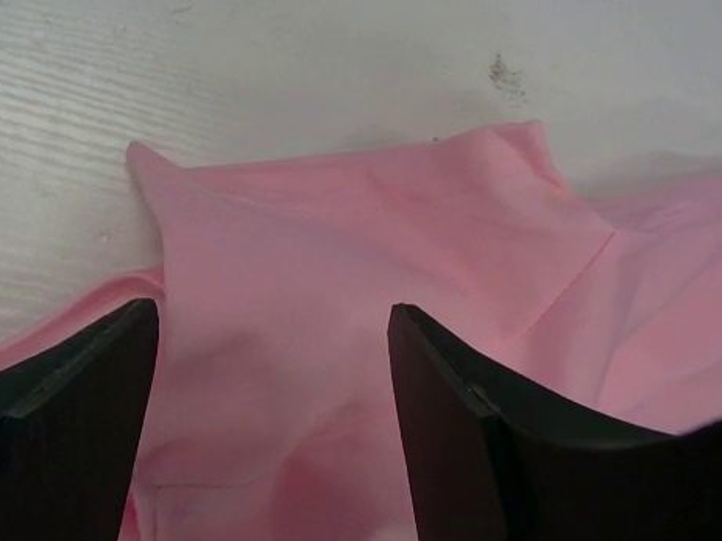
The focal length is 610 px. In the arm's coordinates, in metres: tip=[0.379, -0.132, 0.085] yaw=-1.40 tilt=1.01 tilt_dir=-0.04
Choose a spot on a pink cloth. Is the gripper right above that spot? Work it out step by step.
Pink cloth: at (649, 306)
Where the gripper would land: (231, 313)
Offset right in the image ≈ 0.189 m
Offset up in the image ≈ 0.002 m
Image right, in the arm's axes = (cos(yaw), sin(yaw)) = (cos(-1.40), sin(-1.40)) = (0.170, -0.985)
Image up, in the arm's axes = (-sin(yaw), cos(yaw)) = (0.985, 0.170)
Move = offset right × image right + offset up × image up = 0.189 × (0.170, -0.985) + 0.002 × (0.985, 0.170) = (0.034, -0.186) m
Target = tip + move = (0.379, -0.132) + (0.034, -0.186) = (0.413, -0.318) m
Distance to move = √(0.034² + (-0.186)²) = 0.189 m
Lined up (within 0.02 m)? 0.189 ≥ 0.02, so no
